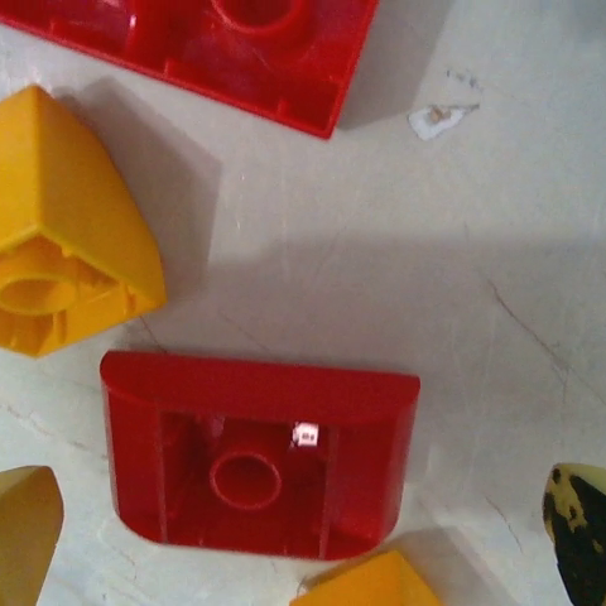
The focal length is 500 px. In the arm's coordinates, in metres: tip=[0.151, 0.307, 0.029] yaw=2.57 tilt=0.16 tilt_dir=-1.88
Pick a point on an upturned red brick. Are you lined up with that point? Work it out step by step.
Upturned red brick: pixel (263, 456)
Going straight down, the gripper lands at: (301, 482)
Error right in the picture ≈ -0.006 m
Error up in the picture ≈ 0.010 m
Picture right, in the arm's axes = (cos(yaw), sin(yaw)) = (cos(2.57), sin(2.57)) = (-0.841, 0.541)
Picture up, in the arm's axes = (-sin(yaw), cos(yaw)) = (-0.541, -0.841)
Move = error right * picture right + error up * picture up = -0.006 * (-0.841, 0.541) + 0.010 * (-0.541, -0.841) = (0.000, -0.012) m
Goal = tip + move = (0.151, 0.307) + (0.000, -0.012) = (0.151, 0.295) m
Distance to move = sqrt(0.000^2 + (-0.012)^2) = 0.012 m
Lined up (within 0.02 m)? 0.012 < 0.02, so yes
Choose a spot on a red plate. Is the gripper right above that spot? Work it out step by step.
Red plate: pixel (237, 43)
Going straight down, the gripper lands at: (301, 482)
Error right in the picture ≈ -0.008 m
Error up in the picture ≈ 0.077 m
Picture right, in the arm's axes = (cos(yaw), sin(yaw)) = (cos(2.57), sin(2.57)) = (-0.841, 0.541)
Picture up, in the arm's axes = (-sin(yaw), cos(yaw)) = (-0.541, -0.841)
Move = error right * picture right + error up * picture up = -0.008 * (-0.841, 0.541) + 0.077 * (-0.541, -0.841) = (-0.035, -0.069) m
Goal = tip + move = (0.151, 0.307) + (-0.035, -0.069) = (0.116, 0.238) m
Distance to move = sqrt((-0.035)^2 + (-0.069)^2) = 0.077 m
Lined up (within 0.02 m)? 0.077 >= 0.02, so no
